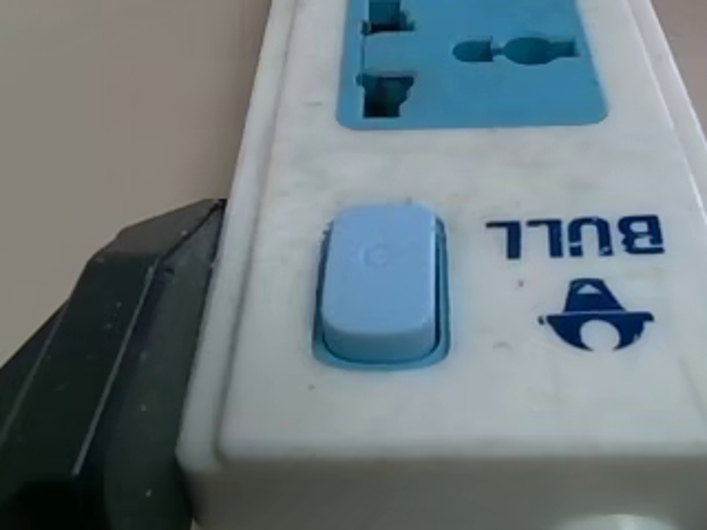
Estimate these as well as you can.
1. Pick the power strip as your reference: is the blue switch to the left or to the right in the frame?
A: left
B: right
A
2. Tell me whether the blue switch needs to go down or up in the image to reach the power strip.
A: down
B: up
A
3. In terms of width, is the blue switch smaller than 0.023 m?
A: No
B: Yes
B
